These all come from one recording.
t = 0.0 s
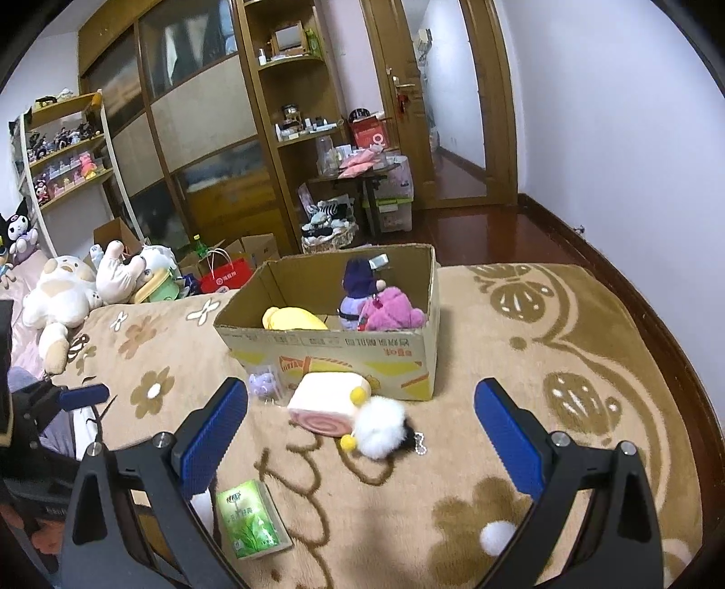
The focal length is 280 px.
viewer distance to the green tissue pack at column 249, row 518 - 7 in.
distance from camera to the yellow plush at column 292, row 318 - 14 in.
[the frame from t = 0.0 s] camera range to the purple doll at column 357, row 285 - 13 in.
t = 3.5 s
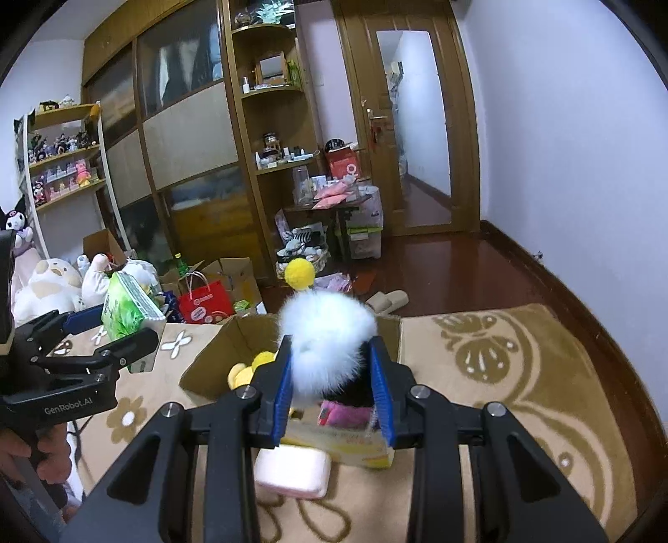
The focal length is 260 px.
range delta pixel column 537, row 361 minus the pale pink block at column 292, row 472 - 4 in.
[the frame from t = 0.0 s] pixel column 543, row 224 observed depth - 60 in.
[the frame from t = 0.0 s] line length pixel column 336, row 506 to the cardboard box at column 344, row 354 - 6 in.
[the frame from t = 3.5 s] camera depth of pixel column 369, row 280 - 57 in.
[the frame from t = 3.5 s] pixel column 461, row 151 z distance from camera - 62 in.
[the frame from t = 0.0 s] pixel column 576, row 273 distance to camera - 17 in.
